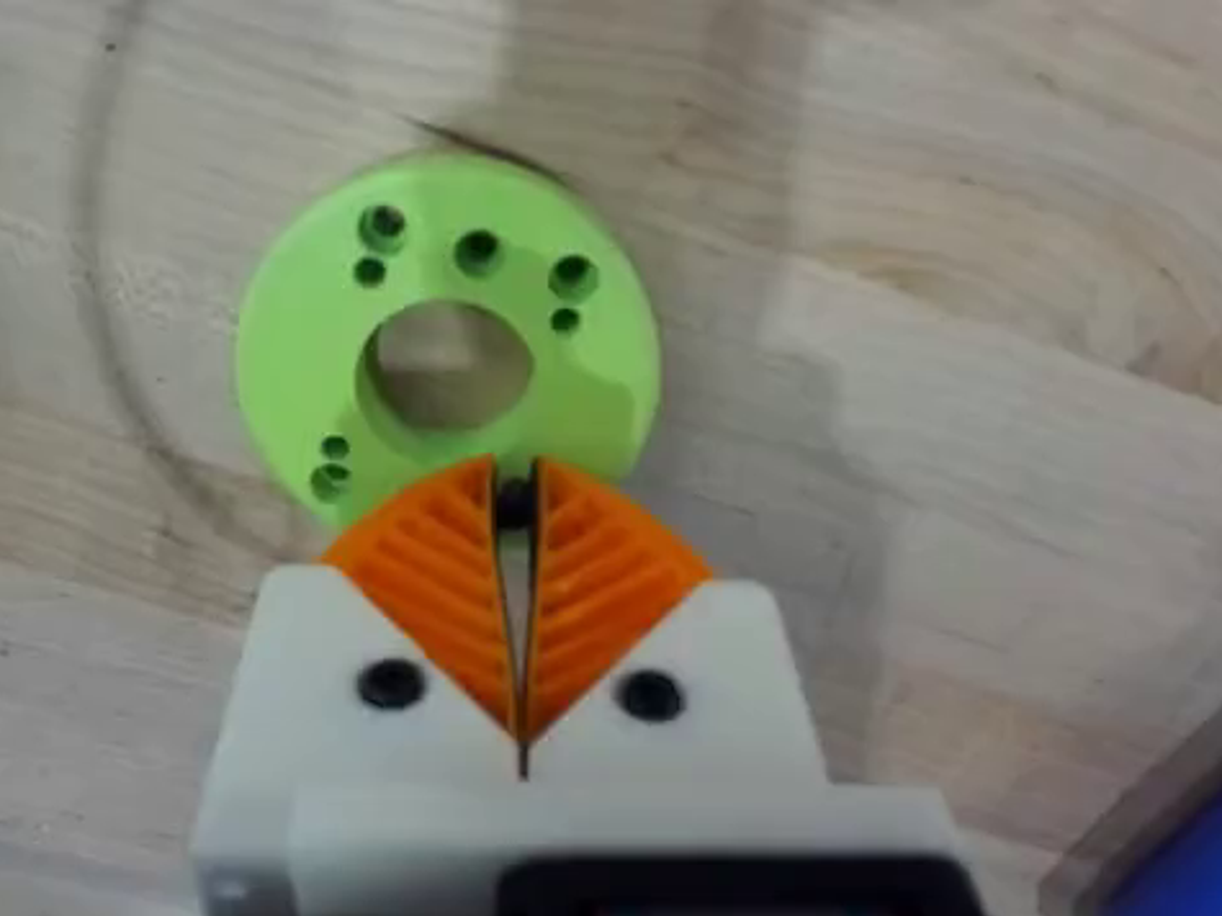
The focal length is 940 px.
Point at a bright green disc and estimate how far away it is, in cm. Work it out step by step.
Pixel: (448, 227)
Endpoints: (236, 364), (645, 295)
Apparent size = sqrt((645 - 236)^2 + (364 - 295)^2) = 415 px
Physical size ≈ 8.5 cm
Depth = focal length * physical size / apparent size = 940 * 8.5 / 415 = 19.3 cm
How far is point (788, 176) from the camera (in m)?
0.196
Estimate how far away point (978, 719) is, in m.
0.258
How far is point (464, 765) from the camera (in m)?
0.129
